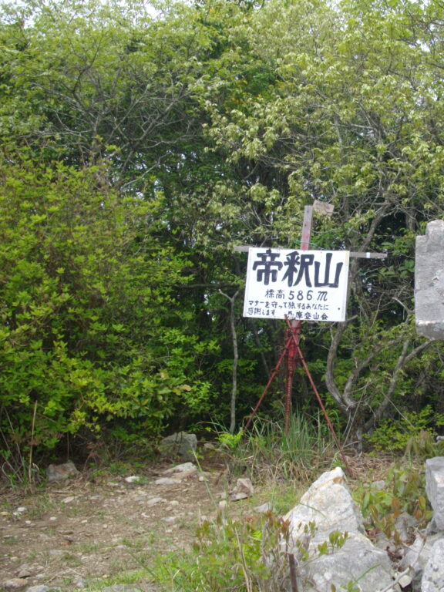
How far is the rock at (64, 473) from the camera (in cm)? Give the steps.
Endpoints: (46, 476), (78, 470)
True size ≈ 17.8 cm
Apparent size = √((78 - 46)² + (476 - 470)²) = 33 px
Focal length ≈ 840 px
Distance = focal length · true size / apparent size = 840 · 17.8 / 33 = 453.1 cm
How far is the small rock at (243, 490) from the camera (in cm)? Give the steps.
Endpoints: (231, 491), (254, 491)
True size ≈ 12.2 cm
Apparent size = 254 - 231 = 23 px
Distance = focal length · true size / apparent size = 840 · 12.2 / 23 = 445.6 cm
